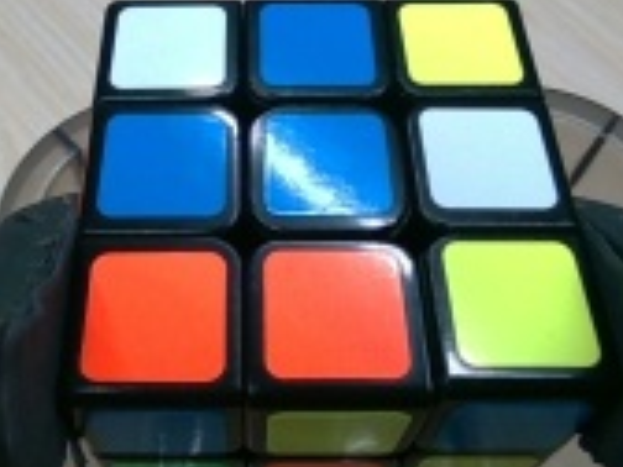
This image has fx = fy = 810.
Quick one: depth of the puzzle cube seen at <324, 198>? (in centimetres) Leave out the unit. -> 9.1
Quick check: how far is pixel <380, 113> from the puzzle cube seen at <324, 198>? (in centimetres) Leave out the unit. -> 1.4
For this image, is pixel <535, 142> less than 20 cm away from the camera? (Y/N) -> Y
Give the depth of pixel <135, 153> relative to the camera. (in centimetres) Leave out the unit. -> 9.2
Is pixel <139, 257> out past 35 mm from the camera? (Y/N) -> Y
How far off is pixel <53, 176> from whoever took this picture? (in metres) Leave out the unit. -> 0.190
